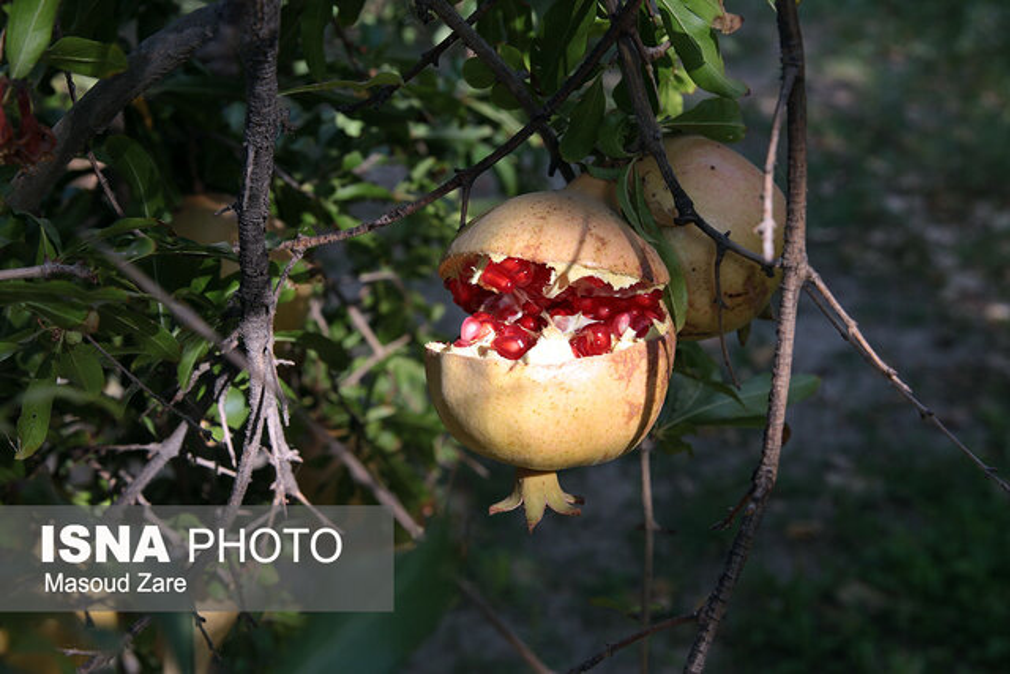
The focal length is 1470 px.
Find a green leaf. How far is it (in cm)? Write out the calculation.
Location: (654, 239)
Edge pixels: (624, 171), (685, 318)
Apparent span = sqrt((685 - 624)^2 + (318 - 171)^2) = 159 px
Real span: about 6.1 cm
Distance = focal length * real span / apparent span = 1470 * 6.1 / 159 = 56.4 cm
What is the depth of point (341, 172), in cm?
75.1
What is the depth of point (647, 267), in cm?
55.1
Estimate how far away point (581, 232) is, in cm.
54.5
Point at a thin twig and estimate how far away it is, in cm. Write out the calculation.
Location: (770, 171)
Edge pixels: (764, 258), (786, 71)
Apparent span = sqrt((786 - 764)^2 + (258 - 71)^2) = 188 px
Real span: about 5.9 cm
Distance = focal length * real span / apparent span = 1470 * 5.9 / 188 = 46.1 cm
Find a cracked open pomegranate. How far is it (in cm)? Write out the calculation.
Location: (551, 343)
Edge pixels: (532, 526), (564, 191)
Apparent span = sqrt((564 - 532)^2 + (526 - 191)^2) = 337 px
Real span: about 12.6 cm
Distance = focal length * real span / apparent span = 1470 * 12.6 / 337 = 55.0 cm
